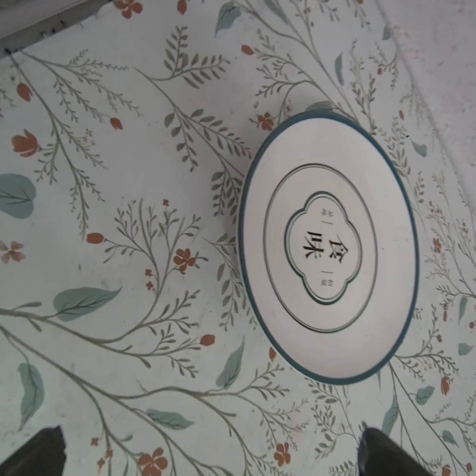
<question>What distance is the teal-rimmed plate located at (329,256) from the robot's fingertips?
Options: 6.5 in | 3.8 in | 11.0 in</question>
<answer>6.5 in</answer>
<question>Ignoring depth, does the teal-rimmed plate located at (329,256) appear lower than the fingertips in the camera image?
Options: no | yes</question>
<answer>no</answer>
